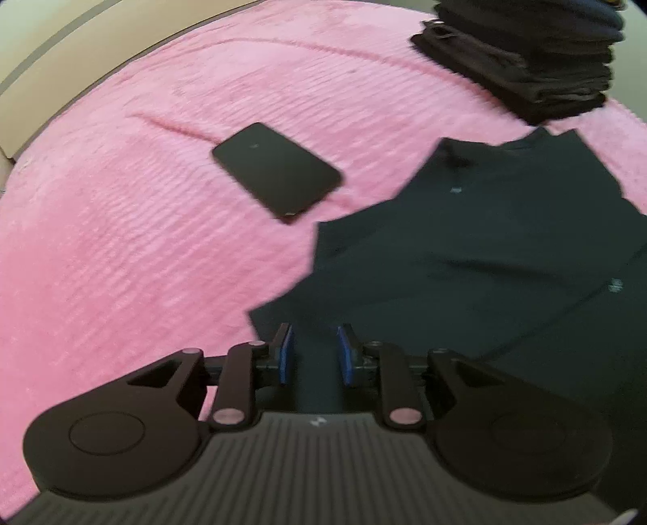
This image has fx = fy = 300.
what is distance of the spot at pixel <356, 249> to the camera
1. 8 inches 2. 4 inches

1

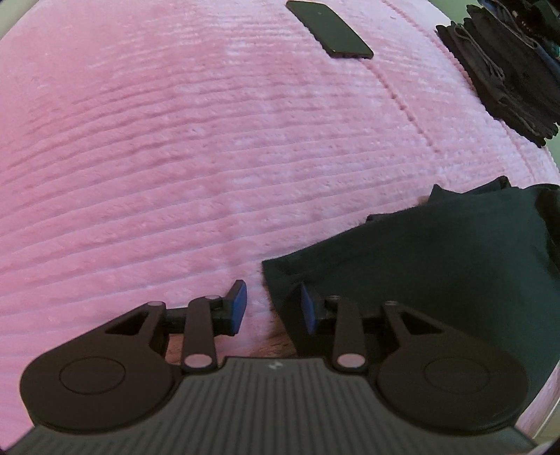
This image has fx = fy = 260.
what is distance of the spot at pixel <425, 254> to the camera
1. 13 inches 2. 6 inches

2

